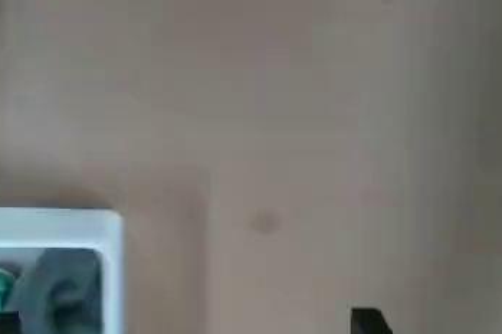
From the viewpoint of this photo, the grey cloth at pixel (55, 295) is 457 millimeters away.
The off-center distance of the grey cloth at pixel (55, 295) from the gripper centerline is 130 millimeters to the left.
